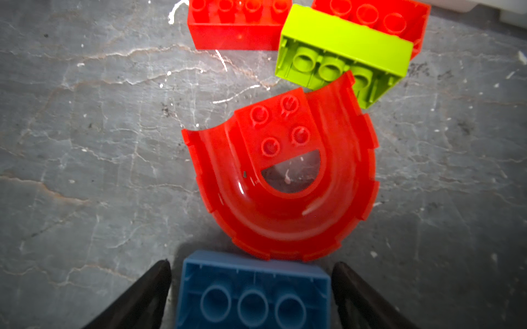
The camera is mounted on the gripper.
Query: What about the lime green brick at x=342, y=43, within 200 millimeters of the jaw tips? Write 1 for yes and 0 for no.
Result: 1
